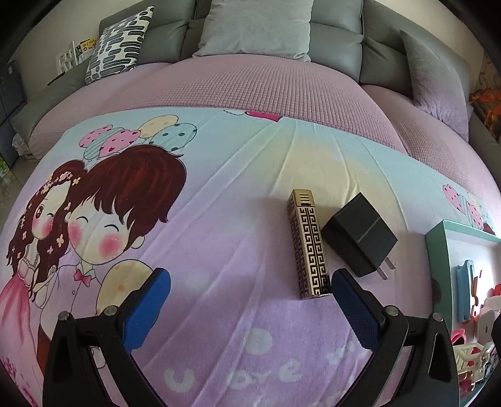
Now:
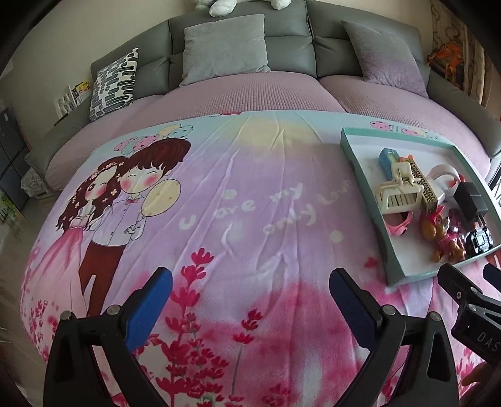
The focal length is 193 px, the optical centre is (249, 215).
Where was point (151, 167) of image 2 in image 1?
[112, 211]
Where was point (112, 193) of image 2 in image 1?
[58, 242]
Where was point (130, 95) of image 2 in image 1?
[132, 59]
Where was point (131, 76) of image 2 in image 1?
[139, 37]
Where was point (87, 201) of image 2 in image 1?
[33, 237]
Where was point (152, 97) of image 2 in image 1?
[157, 65]
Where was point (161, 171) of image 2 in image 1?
[126, 231]
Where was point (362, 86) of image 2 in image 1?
[416, 113]
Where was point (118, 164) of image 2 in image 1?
[73, 180]
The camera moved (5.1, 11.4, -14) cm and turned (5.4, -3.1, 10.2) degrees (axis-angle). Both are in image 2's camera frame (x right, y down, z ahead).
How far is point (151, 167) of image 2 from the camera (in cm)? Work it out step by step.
In image 1: (112, 211)
Lens distortion: too large to triangulate
Depth by eye: about 29.2 cm
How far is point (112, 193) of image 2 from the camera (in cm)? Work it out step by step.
In image 1: (58, 242)
Lens distortion: too large to triangulate
Depth by eye: about 27.2 cm
